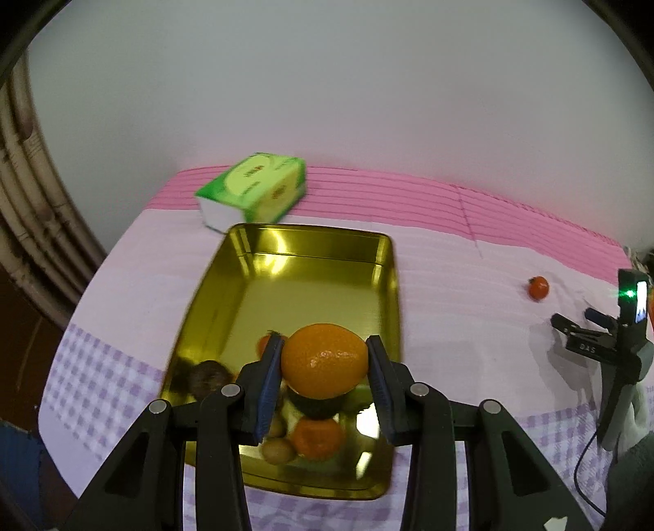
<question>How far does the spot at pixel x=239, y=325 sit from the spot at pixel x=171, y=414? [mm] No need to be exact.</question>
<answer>181 millimeters</answer>
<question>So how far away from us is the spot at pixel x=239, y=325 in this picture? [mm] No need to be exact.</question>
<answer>238 millimeters</answer>
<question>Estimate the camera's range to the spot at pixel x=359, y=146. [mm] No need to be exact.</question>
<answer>390 millimeters</answer>
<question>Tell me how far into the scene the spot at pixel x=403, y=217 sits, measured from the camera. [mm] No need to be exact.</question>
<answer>344 millimeters</answer>
